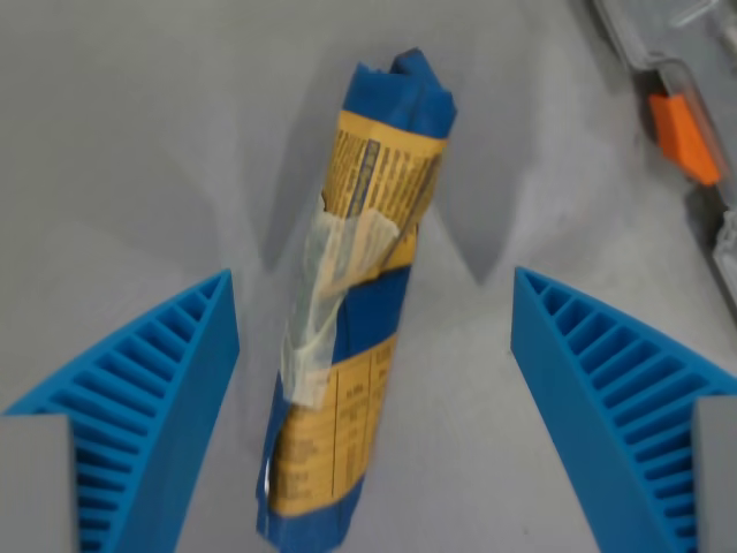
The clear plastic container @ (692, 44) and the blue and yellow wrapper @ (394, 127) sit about 8 cm from each other.
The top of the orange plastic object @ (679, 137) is 2 cm above the table.
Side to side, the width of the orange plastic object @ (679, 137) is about 1 cm.
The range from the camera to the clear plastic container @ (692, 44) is 18 cm.
